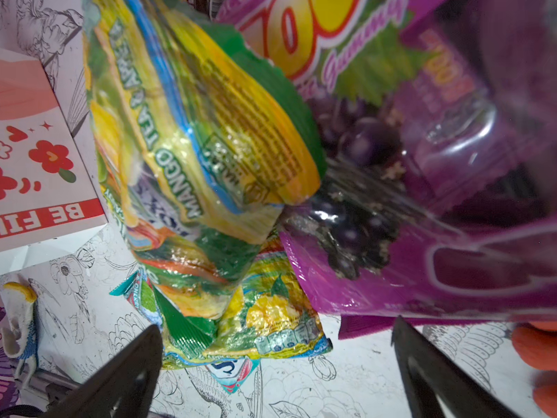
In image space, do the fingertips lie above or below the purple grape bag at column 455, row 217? below
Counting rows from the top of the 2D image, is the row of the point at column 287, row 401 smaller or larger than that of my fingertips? larger
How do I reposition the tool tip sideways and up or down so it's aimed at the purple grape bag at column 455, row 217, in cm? right 5.1; up 5.4
